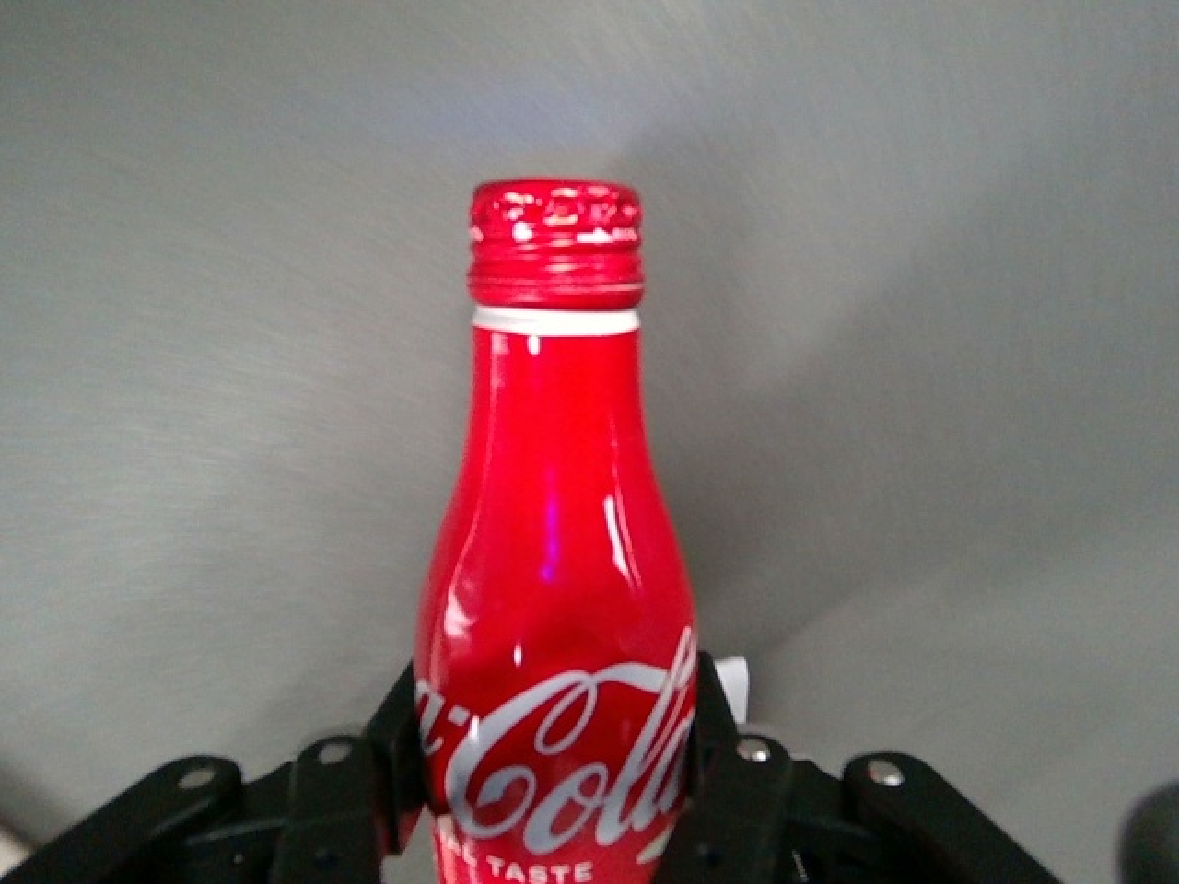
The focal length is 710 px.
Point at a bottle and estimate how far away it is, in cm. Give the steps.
Position in the image: (555, 654)
Edge pixels: (441, 531), (673, 531)
Size in the image = 673 − 441 = 232 px
True size ≈ 3.8 cm
Distance = focal length × true size ÷ size in the image = 710 × 3.8 ÷ 232 = 11.6 cm
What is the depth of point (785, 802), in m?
0.09
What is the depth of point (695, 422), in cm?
16.2
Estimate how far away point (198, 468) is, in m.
0.16
